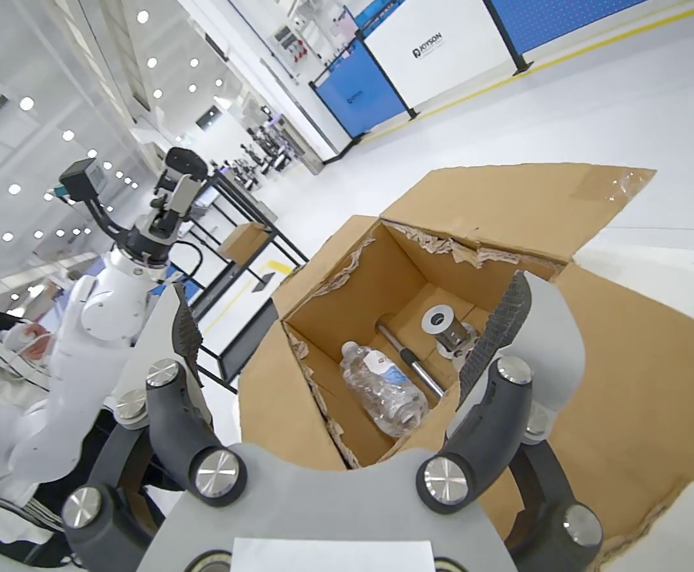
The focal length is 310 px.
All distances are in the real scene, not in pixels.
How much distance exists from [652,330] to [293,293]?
17.79 inches

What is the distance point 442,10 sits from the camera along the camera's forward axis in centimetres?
251.6

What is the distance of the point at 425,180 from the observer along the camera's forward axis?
0.481 m

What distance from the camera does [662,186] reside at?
1.025 meters

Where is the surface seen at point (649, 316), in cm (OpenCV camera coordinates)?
(19.7, 2.1, 19.4)

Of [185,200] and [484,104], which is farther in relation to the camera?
[484,104]

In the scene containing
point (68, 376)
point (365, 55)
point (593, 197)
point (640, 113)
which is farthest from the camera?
point (365, 55)

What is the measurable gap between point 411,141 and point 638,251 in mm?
3240

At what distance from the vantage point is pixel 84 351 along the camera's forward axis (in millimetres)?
421

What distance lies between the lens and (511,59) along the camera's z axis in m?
2.533

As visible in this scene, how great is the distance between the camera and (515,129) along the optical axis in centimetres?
195.1

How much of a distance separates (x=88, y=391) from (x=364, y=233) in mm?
470

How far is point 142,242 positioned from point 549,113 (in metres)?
2.278

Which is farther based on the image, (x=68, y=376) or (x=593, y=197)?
(x=68, y=376)

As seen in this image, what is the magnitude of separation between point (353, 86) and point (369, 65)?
49.2 centimetres

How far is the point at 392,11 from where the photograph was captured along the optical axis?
2805mm

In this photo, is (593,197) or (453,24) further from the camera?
(453,24)

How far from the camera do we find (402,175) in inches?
109.47

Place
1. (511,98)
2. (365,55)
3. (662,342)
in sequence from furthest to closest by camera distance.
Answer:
(365,55), (511,98), (662,342)

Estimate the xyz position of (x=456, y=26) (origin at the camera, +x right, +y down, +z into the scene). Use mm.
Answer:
(976, -2320, 2561)

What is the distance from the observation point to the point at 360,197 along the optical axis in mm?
3160

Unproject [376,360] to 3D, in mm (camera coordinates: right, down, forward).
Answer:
(38, 110, 459)

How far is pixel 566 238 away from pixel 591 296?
1.94 inches
